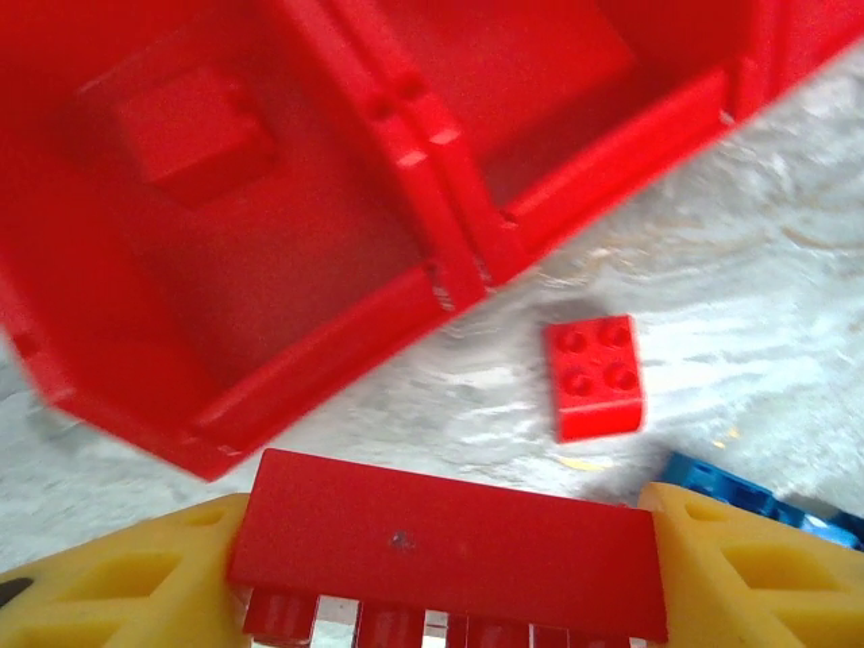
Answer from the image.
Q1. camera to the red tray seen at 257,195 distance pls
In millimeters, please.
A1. Close to 216 mm.

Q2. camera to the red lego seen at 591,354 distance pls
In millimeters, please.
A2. Close to 196 mm.

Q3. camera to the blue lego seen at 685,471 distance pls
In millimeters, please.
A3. Close to 194 mm.

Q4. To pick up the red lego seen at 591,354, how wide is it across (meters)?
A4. About 0.031 m.

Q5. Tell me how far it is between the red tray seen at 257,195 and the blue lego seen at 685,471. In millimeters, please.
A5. Estimated: 198 mm.

